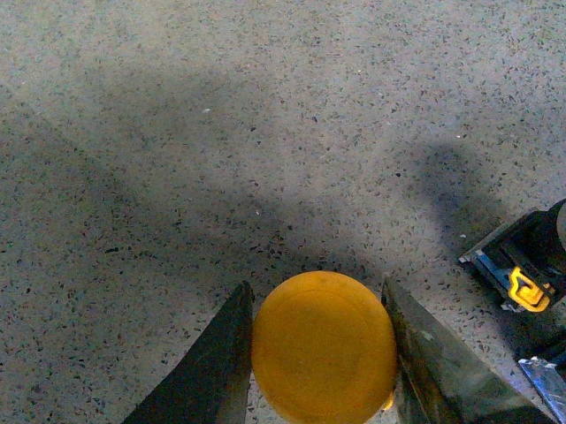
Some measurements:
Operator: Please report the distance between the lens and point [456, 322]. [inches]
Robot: It's about 6.2 inches away.
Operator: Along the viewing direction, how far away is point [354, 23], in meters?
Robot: Roughly 0.220 meters from the viewpoint.
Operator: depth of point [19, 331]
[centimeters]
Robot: 17.0 centimeters.
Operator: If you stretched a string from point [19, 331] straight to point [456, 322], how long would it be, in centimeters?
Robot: About 20.7 centimeters.
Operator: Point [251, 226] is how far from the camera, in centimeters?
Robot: Maybe 17.9 centimeters.
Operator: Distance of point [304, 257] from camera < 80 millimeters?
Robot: No.
